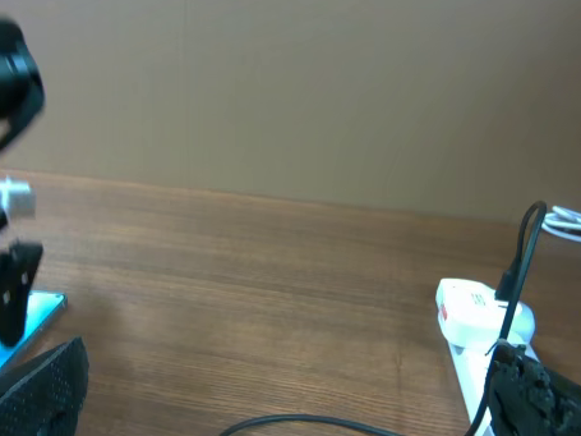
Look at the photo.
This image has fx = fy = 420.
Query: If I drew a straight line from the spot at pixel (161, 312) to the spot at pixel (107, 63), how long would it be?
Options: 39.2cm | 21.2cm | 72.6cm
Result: 39.2cm
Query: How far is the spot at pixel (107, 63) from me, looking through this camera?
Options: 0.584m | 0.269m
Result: 0.584m
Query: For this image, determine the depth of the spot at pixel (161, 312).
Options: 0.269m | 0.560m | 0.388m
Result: 0.388m
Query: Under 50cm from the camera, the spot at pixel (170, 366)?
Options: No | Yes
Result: Yes
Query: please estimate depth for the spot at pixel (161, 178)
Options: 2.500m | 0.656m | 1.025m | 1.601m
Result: 0.656m
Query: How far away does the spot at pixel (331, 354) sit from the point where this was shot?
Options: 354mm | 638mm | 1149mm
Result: 354mm
